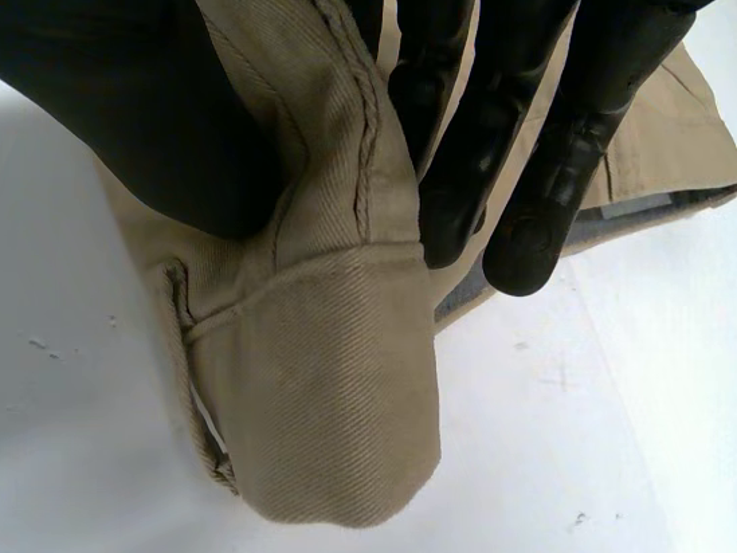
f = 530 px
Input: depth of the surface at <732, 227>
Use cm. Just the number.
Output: 34.6
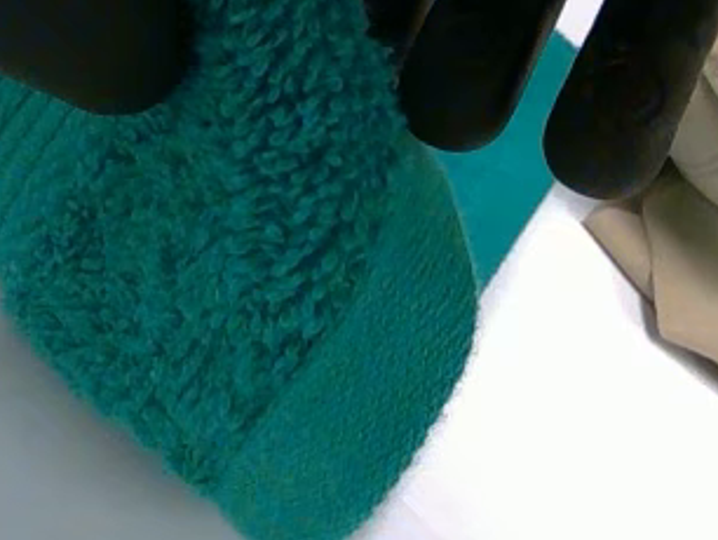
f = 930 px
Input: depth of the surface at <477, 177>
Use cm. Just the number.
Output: 28.0
